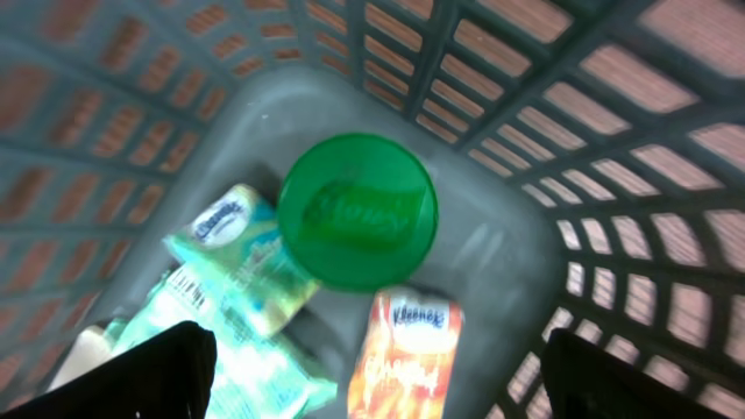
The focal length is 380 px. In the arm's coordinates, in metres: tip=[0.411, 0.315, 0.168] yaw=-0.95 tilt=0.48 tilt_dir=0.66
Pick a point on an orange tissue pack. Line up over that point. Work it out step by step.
Orange tissue pack: pixel (402, 350)
Where the gripper would land: (374, 295)
Gap right in the picture ≈ 0.015 m
Gap up in the picture ≈ -0.041 m
Picture right, in the arm's axes = (cos(yaw), sin(yaw)) = (cos(-0.95), sin(-0.95)) = (0.582, -0.813)
Picture up, in the arm's axes = (-sin(yaw), cos(yaw)) = (0.813, 0.582)
Move = gap right × picture right + gap up × picture up = 0.015 × (0.582, -0.813) + (-0.041) × (0.813, 0.582) = (-0.025, -0.036) m
New position = tip + move = (0.411, 0.315) + (-0.025, -0.036) = (0.386, 0.279) m
Distance to move = √((-0.025)² + (-0.036)²) = 0.044 m
Lined up before the move (within 0.02 m)? 0.044 ≥ 0.02, so no
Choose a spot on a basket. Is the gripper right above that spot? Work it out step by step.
Basket: pixel (652, 116)
Where the gripper would land: (374, 295)
Gap right in the picture ≈ 0.077 m
Gap up in the picture ≈ 0.061 m
Picture right, in the arm's axes = (cos(yaw), sin(yaw)) = (cos(-0.95), sin(-0.95)) = (0.582, -0.813)
Picture up, in the arm's axes = (-sin(yaw), cos(yaw)) = (0.813, 0.582)
Move = gap right × picture right + gap up × picture up = 0.077 × (0.582, -0.813) + 0.061 × (0.813, 0.582) = (0.094, -0.027) m
New position = tip + move = (0.411, 0.315) + (0.094, -0.027) = (0.505, 0.288) m
Distance to move = √(0.094² + (-0.027)²) = 0.098 m
Lined up (within 0.02 m)? 0.098 ≥ 0.02, so no
